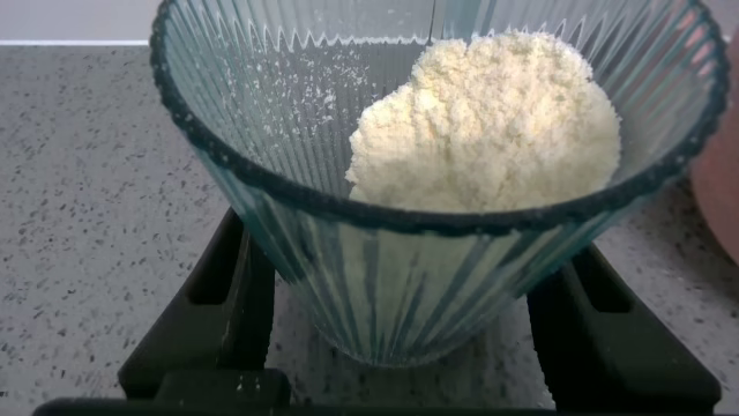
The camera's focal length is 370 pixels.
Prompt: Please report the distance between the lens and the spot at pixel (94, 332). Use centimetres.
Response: 15.4cm

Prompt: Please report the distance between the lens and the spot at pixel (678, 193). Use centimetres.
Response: 16.3cm

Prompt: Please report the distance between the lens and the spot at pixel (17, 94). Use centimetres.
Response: 24.7cm

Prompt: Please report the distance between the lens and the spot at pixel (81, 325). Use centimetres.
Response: 15.6cm

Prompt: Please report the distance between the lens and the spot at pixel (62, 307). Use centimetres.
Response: 16.1cm

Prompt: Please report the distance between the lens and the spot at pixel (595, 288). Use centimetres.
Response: 8.4cm

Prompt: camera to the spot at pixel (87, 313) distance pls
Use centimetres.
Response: 15.9cm

